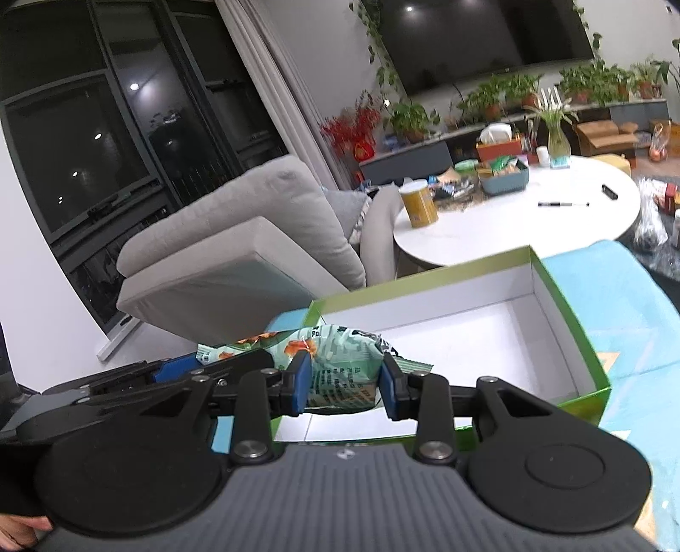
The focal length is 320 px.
* **depth to the point at (292, 141):** 2.09 m
* **relative depth the point at (246, 129) wrt the point at (205, 218):** 1.37 m
* **the open box @ (520, 336) compared to the point at (159, 298), nearer:** the open box @ (520, 336)
* **est. distance the open box @ (520, 336) to the point at (480, 70):** 2.25 m
* **the point at (480, 70) vs the point at (287, 429) nearer:** the point at (287, 429)
* **the point at (326, 181) z distance from camera:** 2.29 m
